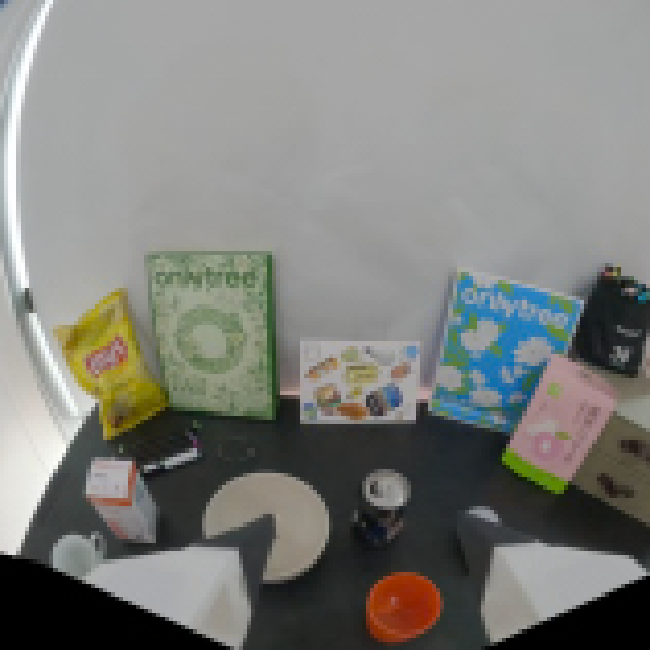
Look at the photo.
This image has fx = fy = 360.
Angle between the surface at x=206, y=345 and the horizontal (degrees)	84°
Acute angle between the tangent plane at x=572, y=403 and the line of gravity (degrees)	16°
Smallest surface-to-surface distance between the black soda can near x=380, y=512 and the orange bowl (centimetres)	7.0 cm
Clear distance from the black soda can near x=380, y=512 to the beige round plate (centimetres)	3.4 cm
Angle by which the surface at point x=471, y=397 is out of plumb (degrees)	2°
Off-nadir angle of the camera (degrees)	62°
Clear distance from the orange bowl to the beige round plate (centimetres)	8.4 cm
